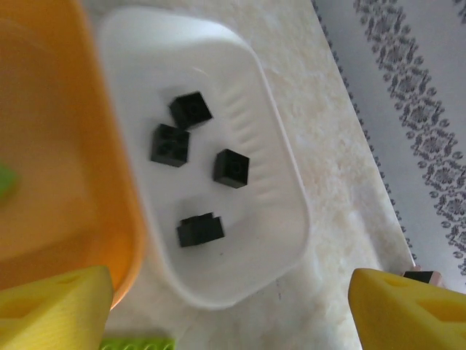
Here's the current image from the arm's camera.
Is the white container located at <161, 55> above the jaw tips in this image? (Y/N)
Y.
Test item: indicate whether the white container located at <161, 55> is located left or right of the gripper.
Left for the white container located at <161, 55>.
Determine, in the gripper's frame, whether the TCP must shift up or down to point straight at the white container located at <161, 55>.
Move up.
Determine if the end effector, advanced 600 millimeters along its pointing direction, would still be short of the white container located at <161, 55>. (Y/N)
N
